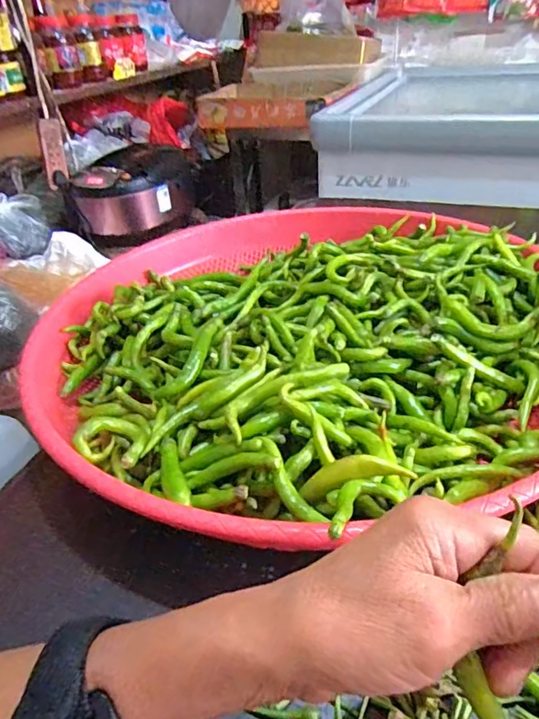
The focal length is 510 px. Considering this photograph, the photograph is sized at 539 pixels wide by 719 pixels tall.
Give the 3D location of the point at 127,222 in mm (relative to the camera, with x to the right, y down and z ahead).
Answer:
(-364, -352, 1319)

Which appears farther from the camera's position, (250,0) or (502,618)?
(250,0)

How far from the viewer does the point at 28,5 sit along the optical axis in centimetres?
143.1

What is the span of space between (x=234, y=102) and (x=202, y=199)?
17.41 inches

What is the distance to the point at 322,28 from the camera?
5.556ft

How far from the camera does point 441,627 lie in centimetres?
15.9

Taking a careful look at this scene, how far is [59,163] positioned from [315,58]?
0.939 m

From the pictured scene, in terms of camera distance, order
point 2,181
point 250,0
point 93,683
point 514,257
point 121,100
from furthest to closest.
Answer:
point 250,0 > point 121,100 > point 2,181 > point 514,257 > point 93,683

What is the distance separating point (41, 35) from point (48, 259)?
1.832 ft

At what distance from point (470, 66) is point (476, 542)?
2088mm

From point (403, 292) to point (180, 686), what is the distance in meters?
0.378

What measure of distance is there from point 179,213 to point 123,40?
1.901ft

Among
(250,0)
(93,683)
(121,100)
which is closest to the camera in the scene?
(93,683)

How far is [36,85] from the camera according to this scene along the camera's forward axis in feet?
4.211

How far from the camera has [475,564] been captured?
181 millimetres

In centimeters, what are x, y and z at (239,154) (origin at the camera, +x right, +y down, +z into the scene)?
(-9.9, -68.3, 171.0)

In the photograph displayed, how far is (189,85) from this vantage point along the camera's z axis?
1807 millimetres

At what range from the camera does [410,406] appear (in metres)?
0.406

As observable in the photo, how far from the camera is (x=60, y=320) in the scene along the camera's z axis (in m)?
0.510

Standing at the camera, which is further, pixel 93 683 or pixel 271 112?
pixel 271 112

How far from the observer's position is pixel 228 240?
67.4cm

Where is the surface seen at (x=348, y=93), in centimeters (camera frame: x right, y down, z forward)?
(23.8, -80.5, 155.7)
